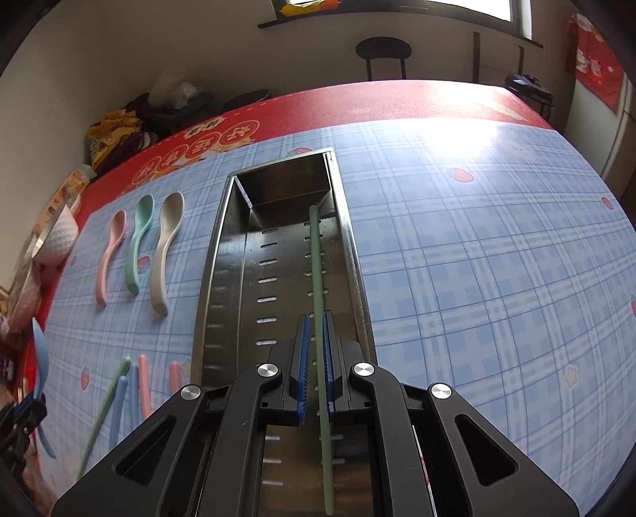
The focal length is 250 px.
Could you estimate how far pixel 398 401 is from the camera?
62mm

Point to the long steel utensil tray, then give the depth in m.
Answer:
[223, 255], 0.165 m

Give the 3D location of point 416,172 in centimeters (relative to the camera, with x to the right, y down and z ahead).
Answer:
(10.1, -8.9, 21.4)

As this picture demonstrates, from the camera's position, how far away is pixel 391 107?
30.4cm

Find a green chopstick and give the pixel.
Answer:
(318, 271)

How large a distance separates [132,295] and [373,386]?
9.89 inches

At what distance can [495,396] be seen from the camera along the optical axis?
10.2 cm

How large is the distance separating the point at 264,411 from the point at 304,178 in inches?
7.47

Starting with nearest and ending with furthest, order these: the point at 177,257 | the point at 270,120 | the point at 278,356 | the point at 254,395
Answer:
the point at 254,395 < the point at 278,356 < the point at 177,257 < the point at 270,120

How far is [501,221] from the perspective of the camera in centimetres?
16.5

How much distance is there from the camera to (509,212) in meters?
0.167

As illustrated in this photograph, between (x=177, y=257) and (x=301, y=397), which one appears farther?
(x=177, y=257)

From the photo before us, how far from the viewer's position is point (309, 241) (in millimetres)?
193

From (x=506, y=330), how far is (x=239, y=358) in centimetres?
18.1

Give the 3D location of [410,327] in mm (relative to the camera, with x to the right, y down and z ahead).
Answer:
(60, 39, 141)

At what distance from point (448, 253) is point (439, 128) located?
0.662 ft

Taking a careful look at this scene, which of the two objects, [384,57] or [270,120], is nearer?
[270,120]

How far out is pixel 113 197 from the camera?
1.227 feet

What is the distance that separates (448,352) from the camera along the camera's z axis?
127 mm
